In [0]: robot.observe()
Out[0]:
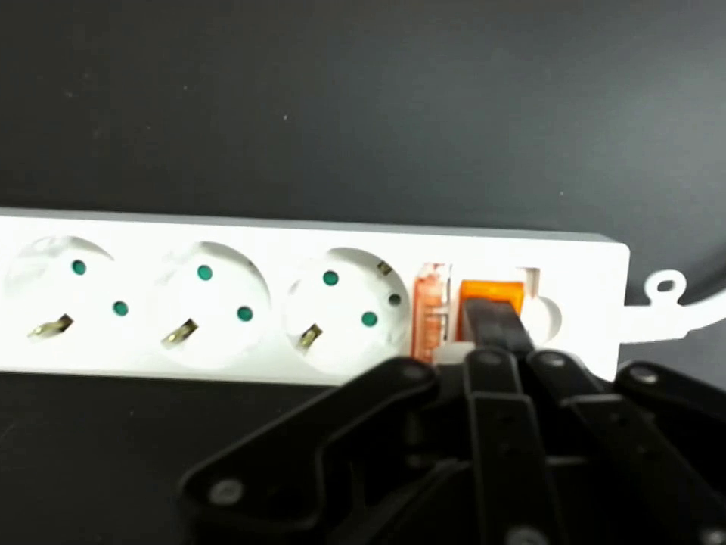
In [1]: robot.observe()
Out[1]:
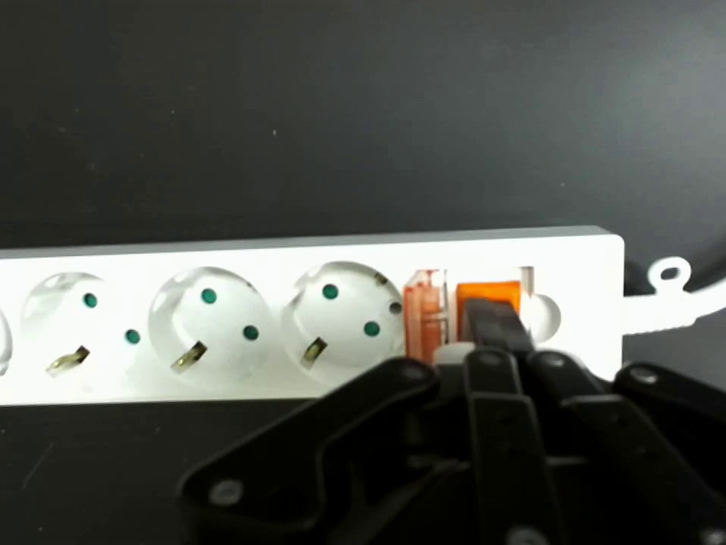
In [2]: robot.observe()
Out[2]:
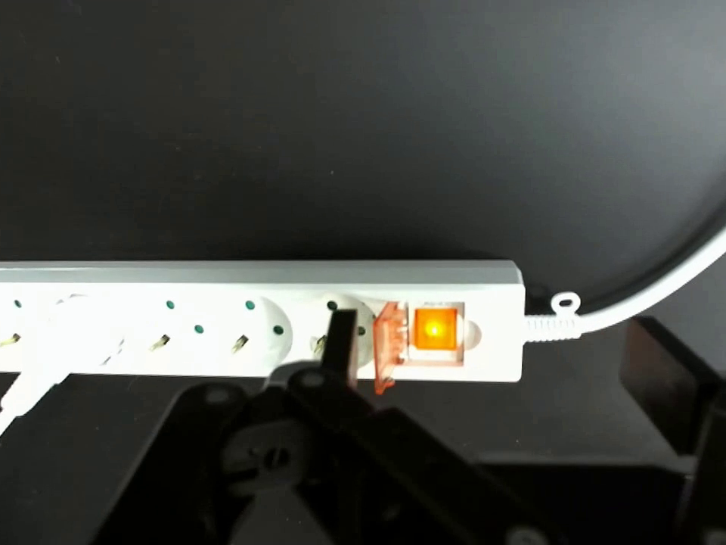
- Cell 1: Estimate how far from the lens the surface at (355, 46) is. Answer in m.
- Measured from the camera, the surface at (355, 46) is 0.198 meters away.
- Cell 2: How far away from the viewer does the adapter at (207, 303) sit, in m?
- The adapter at (207, 303) lies at roughly 0.261 meters from the camera.
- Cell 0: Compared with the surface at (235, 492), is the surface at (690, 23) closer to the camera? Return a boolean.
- false
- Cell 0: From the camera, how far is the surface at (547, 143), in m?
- Along the camera's viewing axis, the surface at (547, 143) is 0.203 meters out.
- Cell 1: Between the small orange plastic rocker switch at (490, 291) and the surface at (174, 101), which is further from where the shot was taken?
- Looking at the surface at (174, 101) and the small orange plastic rocker switch at (490, 291), the one further back is the surface at (174, 101).
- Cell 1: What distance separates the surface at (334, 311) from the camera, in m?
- The distance from the camera to the surface at (334, 311) is 0.187 meters.
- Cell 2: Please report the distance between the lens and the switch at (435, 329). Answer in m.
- The distance from the camera to the switch at (435, 329) is 0.253 meters.
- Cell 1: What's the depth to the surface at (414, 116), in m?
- The camera sees the surface at (414, 116) at a depth of 0.200 meters.
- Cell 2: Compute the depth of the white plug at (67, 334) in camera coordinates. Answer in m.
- From where the picture was taken, the white plug at (67, 334) is about 0.270 meters away.
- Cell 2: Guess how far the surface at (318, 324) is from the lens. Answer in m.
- Measured from the camera, the surface at (318, 324) is 0.257 meters away.
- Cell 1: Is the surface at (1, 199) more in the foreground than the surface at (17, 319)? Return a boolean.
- false
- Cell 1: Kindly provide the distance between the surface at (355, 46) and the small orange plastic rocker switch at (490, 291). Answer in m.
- The 3D distance between the surface at (355, 46) and the small orange plastic rocker switch at (490, 291) comes to 0.100 meters.
